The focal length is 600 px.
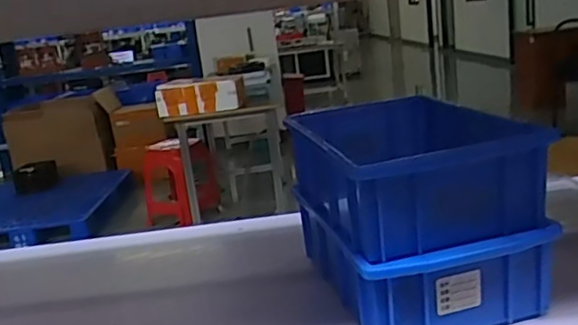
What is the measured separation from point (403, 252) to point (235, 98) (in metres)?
2.430

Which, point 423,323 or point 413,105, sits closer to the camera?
point 423,323

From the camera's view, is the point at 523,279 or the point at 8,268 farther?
the point at 8,268

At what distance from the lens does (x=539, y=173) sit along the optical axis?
1.203 ft

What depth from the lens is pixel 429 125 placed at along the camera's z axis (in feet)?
1.688

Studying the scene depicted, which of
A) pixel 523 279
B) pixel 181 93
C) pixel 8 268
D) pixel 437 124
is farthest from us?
pixel 181 93

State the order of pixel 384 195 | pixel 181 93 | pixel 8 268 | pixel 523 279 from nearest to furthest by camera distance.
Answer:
1. pixel 384 195
2. pixel 523 279
3. pixel 8 268
4. pixel 181 93

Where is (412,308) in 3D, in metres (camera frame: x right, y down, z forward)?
(0.075, 0.089, 0.365)

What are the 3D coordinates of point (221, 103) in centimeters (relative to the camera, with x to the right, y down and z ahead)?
(-30.5, -26.8, 273.2)

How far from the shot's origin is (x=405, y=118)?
522 millimetres

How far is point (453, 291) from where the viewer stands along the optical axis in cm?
36.9

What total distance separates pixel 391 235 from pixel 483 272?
70 mm

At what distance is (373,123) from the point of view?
1.701 ft

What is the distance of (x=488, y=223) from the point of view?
365mm

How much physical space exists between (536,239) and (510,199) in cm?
3.2

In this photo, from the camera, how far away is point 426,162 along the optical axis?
34.3 centimetres

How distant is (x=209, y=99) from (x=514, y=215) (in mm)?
2420

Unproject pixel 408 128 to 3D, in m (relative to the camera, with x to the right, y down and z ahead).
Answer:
(0.106, -0.030, 0.528)

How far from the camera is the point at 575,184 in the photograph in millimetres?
598

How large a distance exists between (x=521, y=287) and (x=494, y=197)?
6.5cm

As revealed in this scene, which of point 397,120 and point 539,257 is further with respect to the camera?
point 397,120

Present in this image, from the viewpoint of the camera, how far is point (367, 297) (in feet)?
1.200

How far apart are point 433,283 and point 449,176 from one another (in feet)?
0.219
